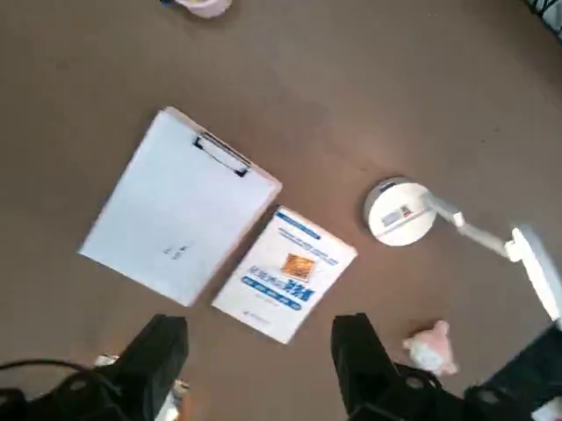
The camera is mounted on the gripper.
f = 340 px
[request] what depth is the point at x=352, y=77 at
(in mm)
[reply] about 523 mm
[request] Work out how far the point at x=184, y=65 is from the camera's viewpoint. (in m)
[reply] about 0.501 m
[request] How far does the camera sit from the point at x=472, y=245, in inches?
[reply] about 25.7 in
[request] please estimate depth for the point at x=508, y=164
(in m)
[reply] about 0.595 m
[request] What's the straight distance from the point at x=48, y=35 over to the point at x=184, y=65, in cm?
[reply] about 18.9 cm
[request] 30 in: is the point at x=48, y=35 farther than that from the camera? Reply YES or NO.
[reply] NO
